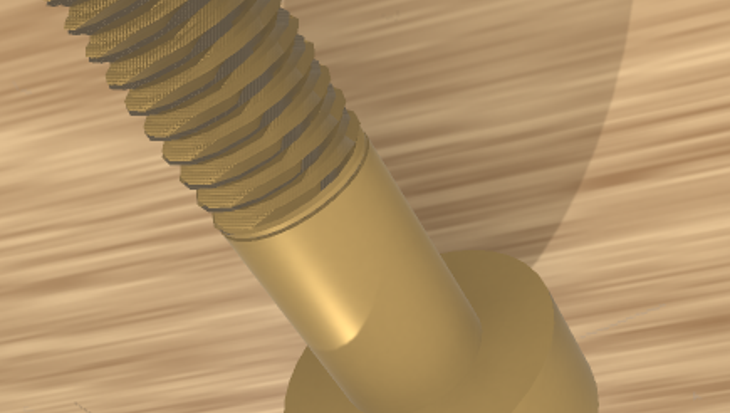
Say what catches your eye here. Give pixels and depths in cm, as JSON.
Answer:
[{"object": "bolt", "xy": [301, 198], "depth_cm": 7.4}]

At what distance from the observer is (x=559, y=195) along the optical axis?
9.9 centimetres

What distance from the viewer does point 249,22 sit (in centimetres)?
6.9

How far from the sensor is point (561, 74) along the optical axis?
0.299ft

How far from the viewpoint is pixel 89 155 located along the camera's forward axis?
9.8cm

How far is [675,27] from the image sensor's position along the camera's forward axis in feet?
0.288

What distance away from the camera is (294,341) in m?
0.113

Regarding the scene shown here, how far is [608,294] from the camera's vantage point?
10.7 centimetres
